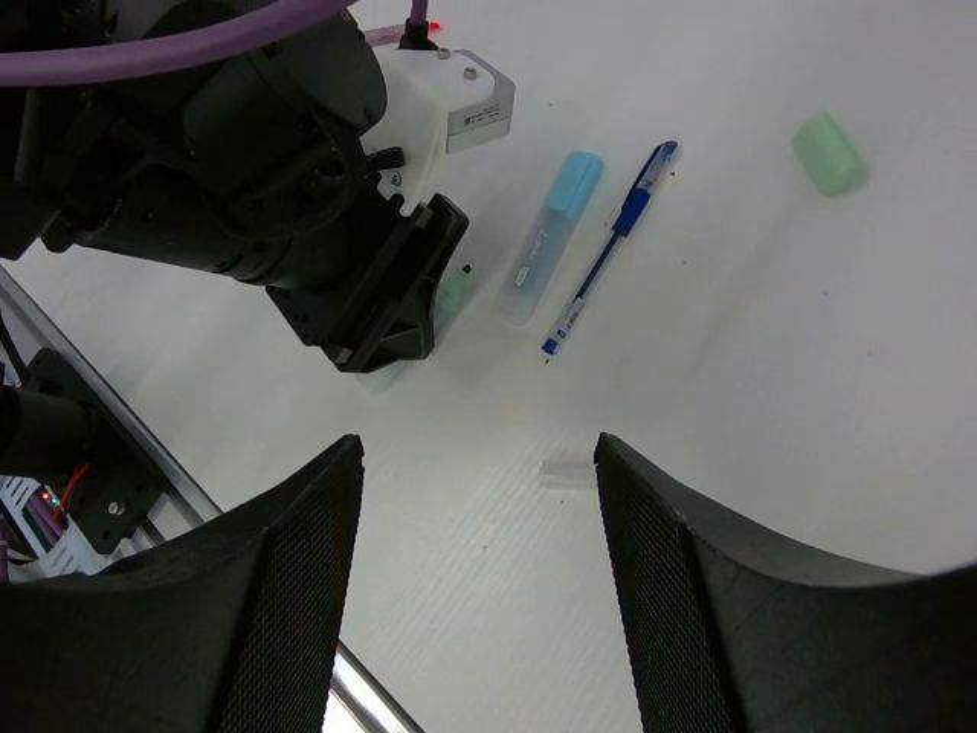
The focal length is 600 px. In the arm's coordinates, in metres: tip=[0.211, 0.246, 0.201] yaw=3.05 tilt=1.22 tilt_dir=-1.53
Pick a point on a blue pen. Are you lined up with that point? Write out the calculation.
Blue pen: pixel (643, 190)
Spot straight below the gripper: (605, 516)
Error right in the picture ≈ 0.038 m
Error up in the picture ≈ 0.187 m
Picture right, in the arm's axes = (cos(yaw), sin(yaw)) = (cos(3.05), sin(3.05)) = (-0.996, 0.091)
Picture up, in the arm's axes = (-sin(yaw), cos(yaw)) = (-0.091, -0.996)
Move = error right × picture right + error up × picture up = 0.038 × (-0.996, 0.091) + 0.187 × (-0.091, -0.996) = (-0.055, -0.183) m
New position = tip + move = (0.211, 0.246) + (-0.055, -0.183) = (0.156, 0.063) m
Length of the move = √((-0.055)² + (-0.183)²) = 0.191 m
Lined up (within 0.02 m)? 0.191 ≥ 0.02, so no
